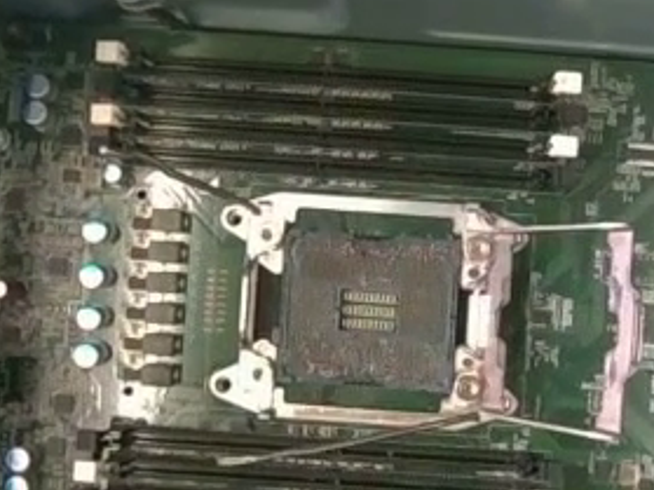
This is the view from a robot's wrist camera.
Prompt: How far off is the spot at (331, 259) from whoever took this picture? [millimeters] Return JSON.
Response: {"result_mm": 313}

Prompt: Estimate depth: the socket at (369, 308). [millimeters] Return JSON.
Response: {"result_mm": 311}

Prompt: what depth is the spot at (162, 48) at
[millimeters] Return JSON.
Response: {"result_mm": 324}

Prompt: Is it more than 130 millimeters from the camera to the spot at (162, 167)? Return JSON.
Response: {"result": true}

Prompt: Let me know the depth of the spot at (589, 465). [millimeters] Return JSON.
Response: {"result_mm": 305}

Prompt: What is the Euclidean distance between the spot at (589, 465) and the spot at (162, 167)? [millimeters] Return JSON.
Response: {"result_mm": 176}

